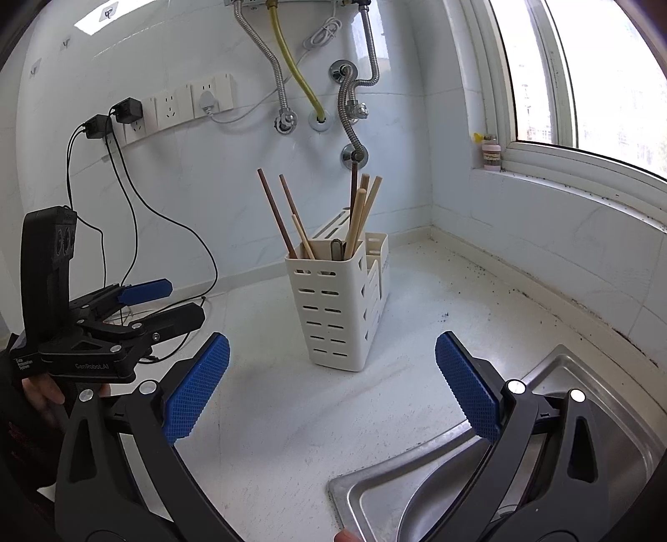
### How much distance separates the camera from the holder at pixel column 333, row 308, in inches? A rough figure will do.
11 in

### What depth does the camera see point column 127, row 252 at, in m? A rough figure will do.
0.47 m

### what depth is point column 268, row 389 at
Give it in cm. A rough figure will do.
31 cm

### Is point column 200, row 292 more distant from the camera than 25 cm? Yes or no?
yes

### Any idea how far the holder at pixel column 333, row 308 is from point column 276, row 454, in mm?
182 mm

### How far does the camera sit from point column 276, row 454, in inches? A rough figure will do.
9 in

